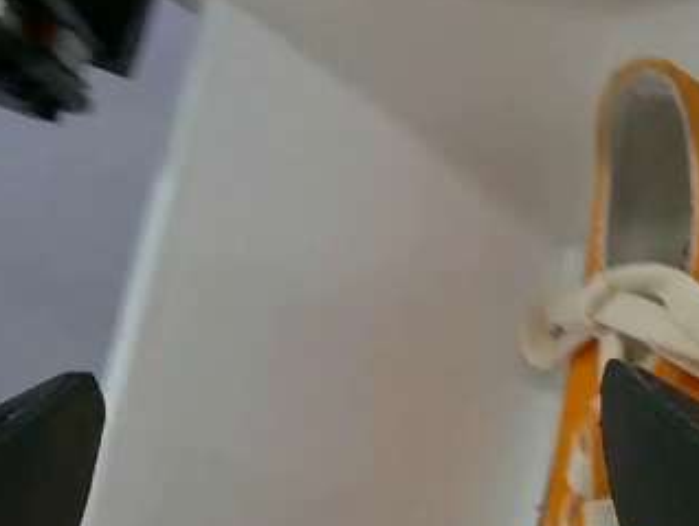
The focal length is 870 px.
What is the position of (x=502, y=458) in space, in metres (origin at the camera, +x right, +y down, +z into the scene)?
(0.055, 0.070, 0.309)

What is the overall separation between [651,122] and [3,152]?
46.9 centimetres

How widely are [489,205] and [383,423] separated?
0.086 meters

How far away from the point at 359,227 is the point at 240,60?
6.2 cm

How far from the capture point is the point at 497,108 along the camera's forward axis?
0.991ft

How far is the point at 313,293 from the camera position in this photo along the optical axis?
256 mm

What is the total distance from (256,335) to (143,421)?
3.9 cm

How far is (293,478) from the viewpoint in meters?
0.251

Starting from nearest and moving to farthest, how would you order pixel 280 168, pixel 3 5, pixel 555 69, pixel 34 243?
pixel 3 5 → pixel 280 168 → pixel 555 69 → pixel 34 243

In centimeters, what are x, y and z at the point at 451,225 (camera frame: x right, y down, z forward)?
(3.5, -1.3, 29.4)

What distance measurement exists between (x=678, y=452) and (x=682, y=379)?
128mm

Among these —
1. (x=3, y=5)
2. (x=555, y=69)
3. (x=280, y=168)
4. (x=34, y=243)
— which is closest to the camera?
(x=3, y=5)

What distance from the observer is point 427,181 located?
286 millimetres

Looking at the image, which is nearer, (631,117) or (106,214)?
(631,117)

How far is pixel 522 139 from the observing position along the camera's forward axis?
1.023 feet

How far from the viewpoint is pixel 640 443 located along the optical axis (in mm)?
125

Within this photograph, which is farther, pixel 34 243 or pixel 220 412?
pixel 34 243

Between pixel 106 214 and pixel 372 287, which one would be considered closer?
pixel 372 287

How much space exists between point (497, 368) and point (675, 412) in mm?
195

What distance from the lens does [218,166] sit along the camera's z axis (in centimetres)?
23.5

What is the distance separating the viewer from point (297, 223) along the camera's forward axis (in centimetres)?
25.2

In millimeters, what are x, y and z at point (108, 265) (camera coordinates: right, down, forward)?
(-175, 2, 638)

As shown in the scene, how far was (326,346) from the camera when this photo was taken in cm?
25.9
